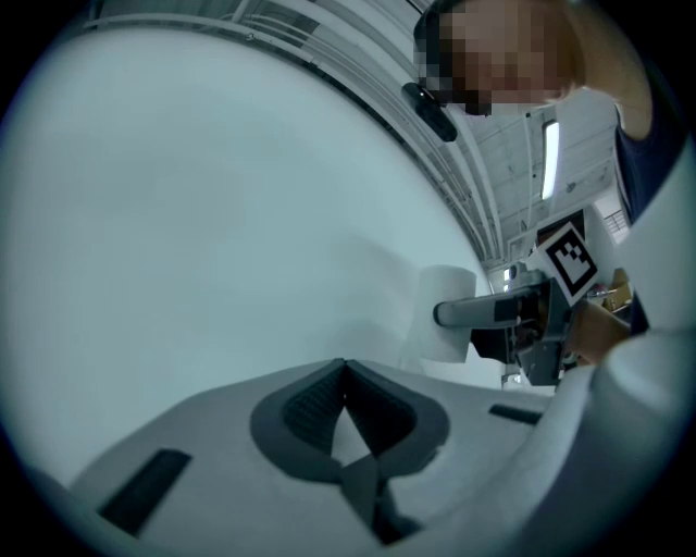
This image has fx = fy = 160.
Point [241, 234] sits 0.130 meters from the camera.
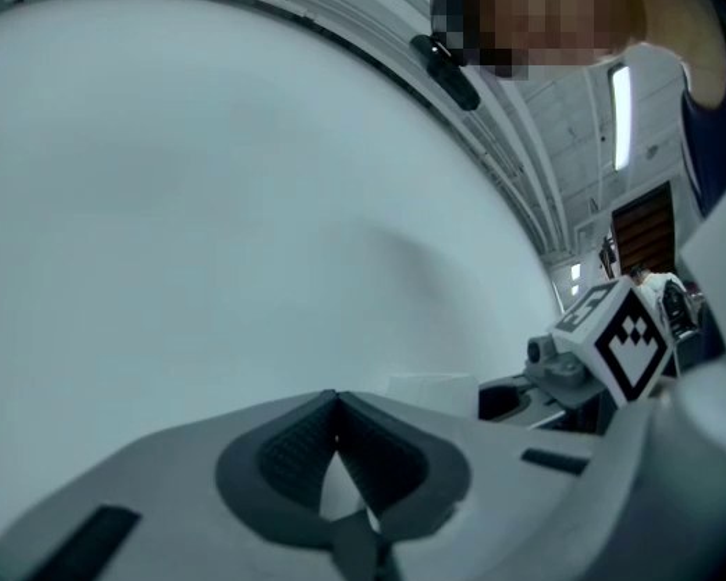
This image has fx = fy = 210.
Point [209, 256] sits 0.123 meters from the camera.
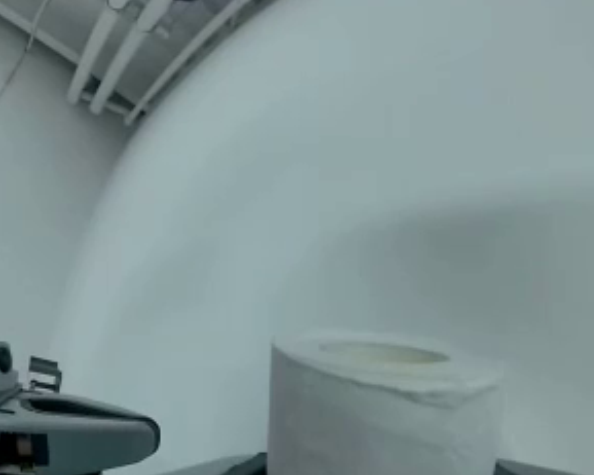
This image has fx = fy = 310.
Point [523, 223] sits 0.135 meters from the camera.
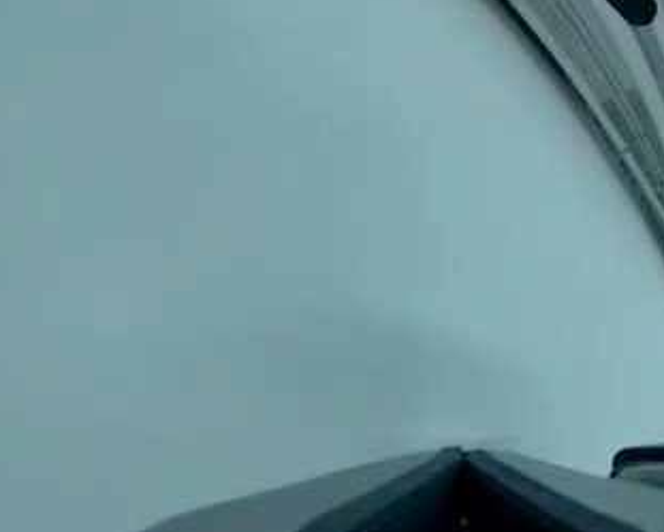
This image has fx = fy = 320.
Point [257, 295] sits 0.223 meters from the camera.
